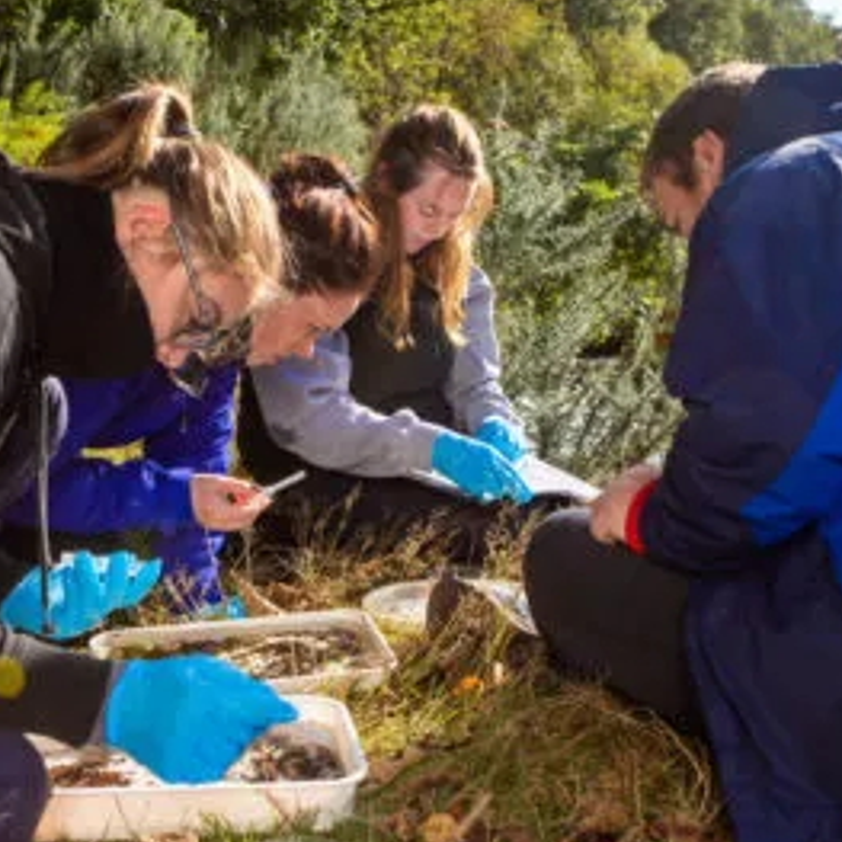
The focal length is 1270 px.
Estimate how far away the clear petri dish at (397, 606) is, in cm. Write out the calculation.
Edge pixels: (360, 602), (428, 602)
Physical size: about 18.2 cm
Apparent size = 428 - 360 = 68 px
Depth = focal length * physical size / apparent size = 1270 * 18.2 / 68 = 339.9 cm
